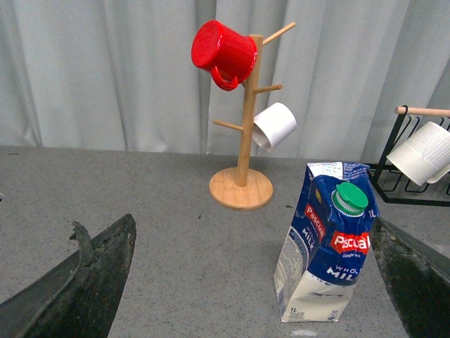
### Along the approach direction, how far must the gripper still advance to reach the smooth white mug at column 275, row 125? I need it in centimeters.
39.4 cm.

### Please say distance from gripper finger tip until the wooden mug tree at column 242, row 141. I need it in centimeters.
42.1 cm.

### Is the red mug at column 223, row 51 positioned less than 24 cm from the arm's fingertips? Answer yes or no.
No.

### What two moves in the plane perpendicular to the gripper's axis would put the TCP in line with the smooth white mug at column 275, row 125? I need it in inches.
Right 3.3 in, down 4.2 in.

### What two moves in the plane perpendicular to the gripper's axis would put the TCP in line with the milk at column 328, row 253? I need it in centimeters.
Right 9.0 cm, down 12.9 cm.

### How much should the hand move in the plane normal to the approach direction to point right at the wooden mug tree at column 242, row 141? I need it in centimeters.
Right 2.4 cm, down 13.7 cm.

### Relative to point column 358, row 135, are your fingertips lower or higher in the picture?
Lower.

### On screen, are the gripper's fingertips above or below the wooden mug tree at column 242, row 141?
Below.

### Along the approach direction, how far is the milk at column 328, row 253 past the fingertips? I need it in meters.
0.115 m.

